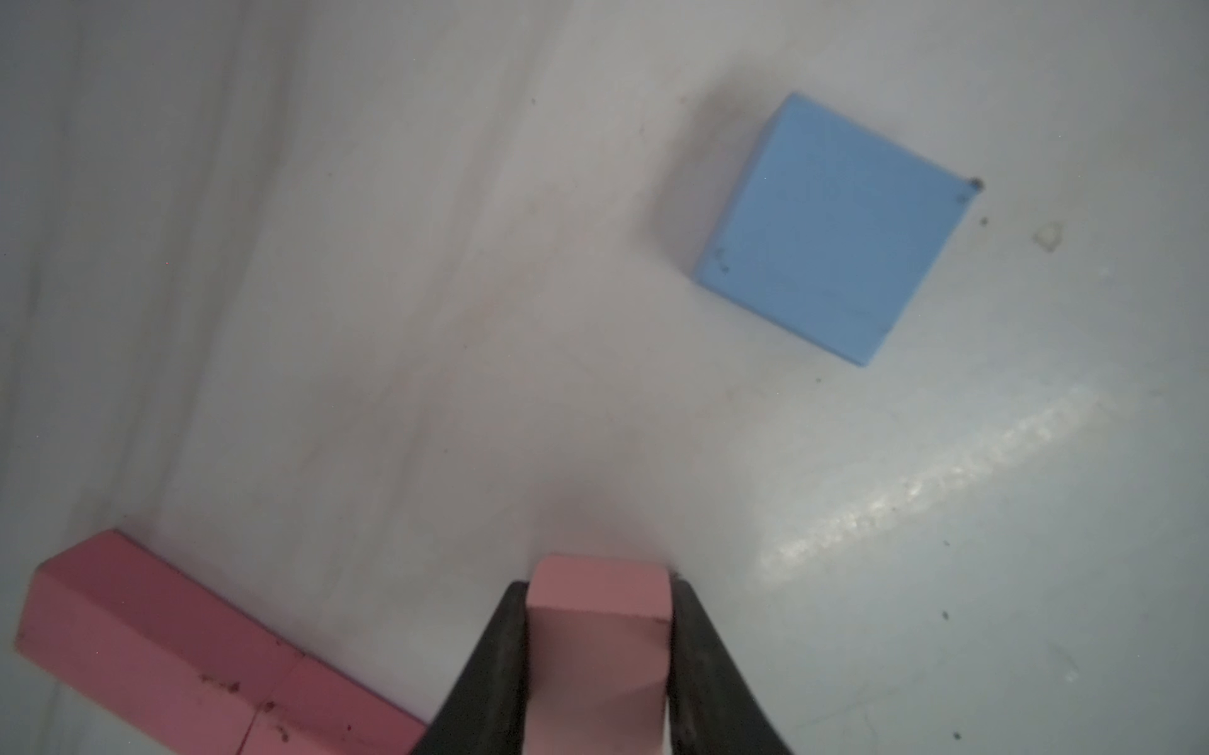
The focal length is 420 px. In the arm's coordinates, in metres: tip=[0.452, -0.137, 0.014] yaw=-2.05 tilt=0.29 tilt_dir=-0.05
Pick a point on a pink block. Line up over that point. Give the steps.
Pink block: pixel (599, 640)
Spot straight below the gripper: (599, 607)
Gap right in the image ≈ 0.001 m
Gap up in the image ≈ 0.002 m
Image right, in the arm's axes = (cos(yaw), sin(yaw)) = (cos(-2.05), sin(-2.05)) = (-0.461, -0.887)
Image up, in the arm's axes = (-sin(yaw), cos(yaw)) = (0.887, -0.461)
Move = gap right * image right + gap up * image up = 0.001 * (-0.461, -0.887) + 0.002 * (0.887, -0.461) = (0.001, -0.002) m
New position = tip + move = (0.452, -0.137) + (0.001, -0.002) = (0.453, -0.139) m
Distance to move = sqrt(0.001^2 + (-0.002)^2) = 0.002 m
Lined up before moving (within 0.02 m)? 0.002 < 0.02, so yes
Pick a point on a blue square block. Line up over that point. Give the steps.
Blue square block: pixel (831, 228)
Spot straight below the gripper: (599, 607)
Gap right in the image ≈ 0.037 m
Gap up in the image ≈ 0.074 m
Image right, in the arm's axes = (cos(yaw), sin(yaw)) = (cos(-2.05), sin(-2.05)) = (-0.461, -0.887)
Image up, in the arm's axes = (-sin(yaw), cos(yaw)) = (0.887, -0.461)
Move = gap right * image right + gap up * image up = 0.037 * (-0.461, -0.887) + 0.074 * (0.887, -0.461) = (0.049, -0.067) m
New position = tip + move = (0.452, -0.137) + (0.049, -0.067) = (0.501, -0.204) m
Distance to move = sqrt(0.049^2 + (-0.067)^2) = 0.083 m
Lined up before moving (within 0.02 m)? 0.083 >= 0.02, so no
